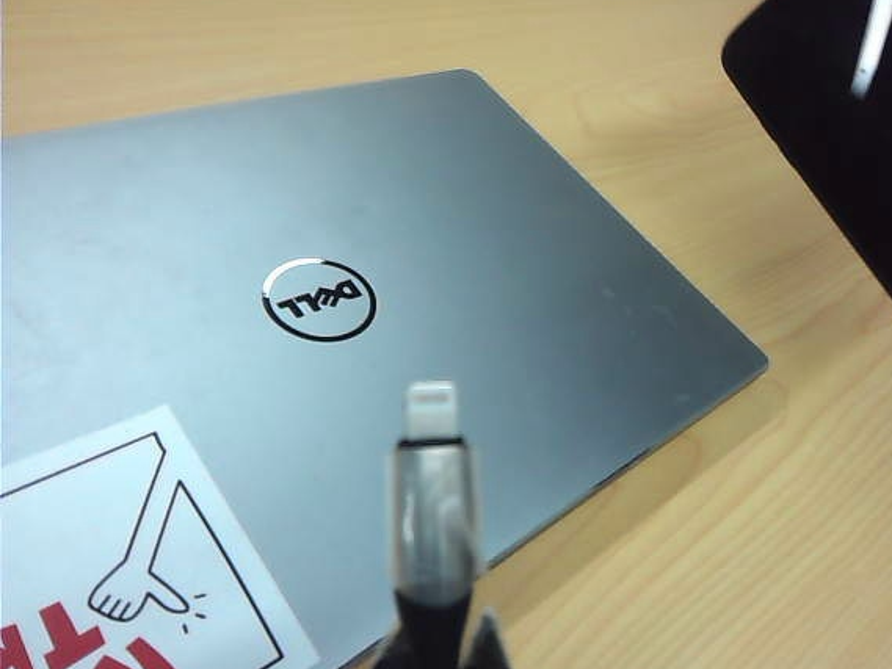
Suppose the laptop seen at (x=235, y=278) and a cup placed at the exact middle of the image trade positions. Which way does the laptop travel, left or right?
Right.

Suppose the image is mirrored across its vertical midline. Is the laptop then right or left of centre?
Right.

